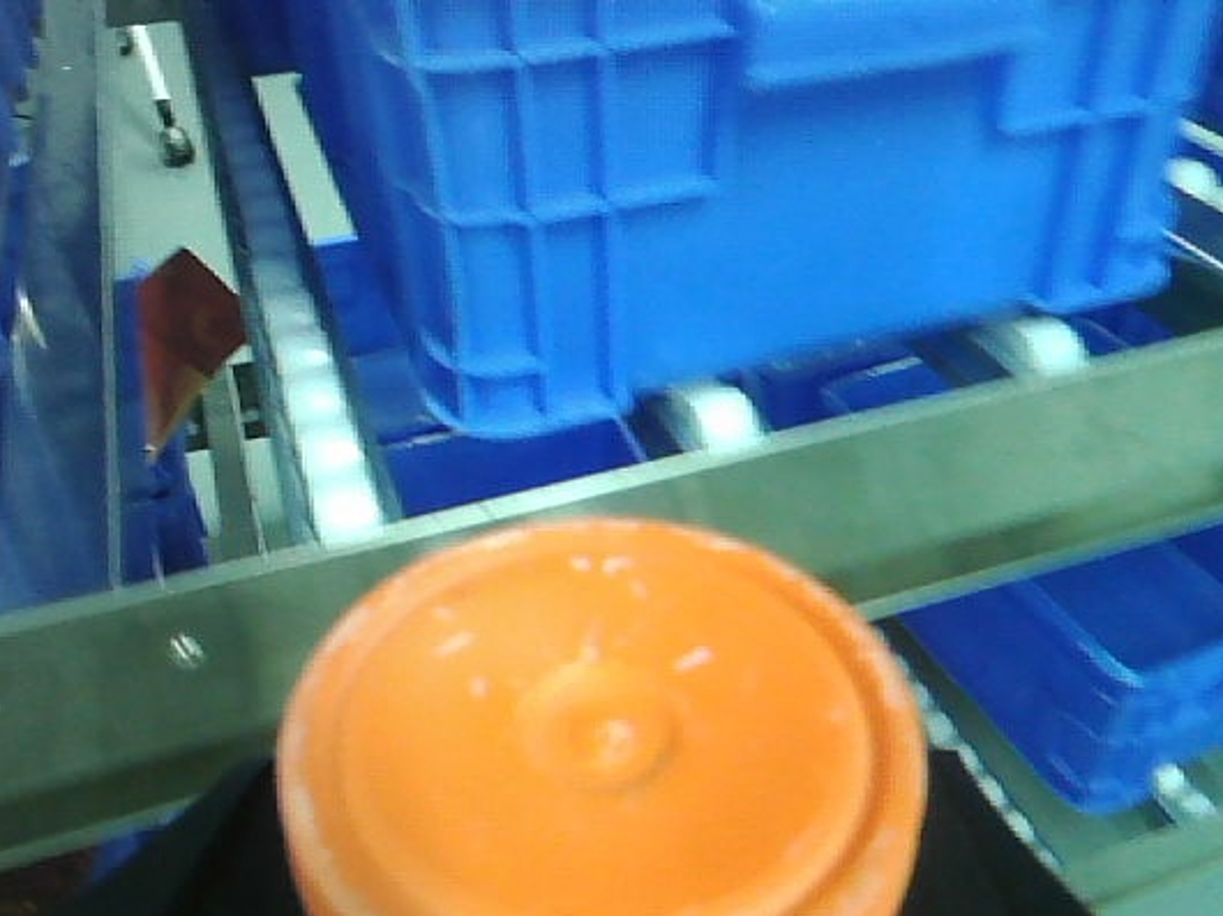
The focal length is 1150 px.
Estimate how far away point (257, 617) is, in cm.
35.3
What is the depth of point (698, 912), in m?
0.076
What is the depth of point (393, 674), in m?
0.091
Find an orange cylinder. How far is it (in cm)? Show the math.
Position in the image: (608, 762)
Edges: (280, 813), (924, 813)
Size in the image = 924 - 280 = 644 px
True size ≈ 4.6 cm
Depth = focal length × true size / size in the image = 1150 × 4.6 / 644 = 8.2 cm
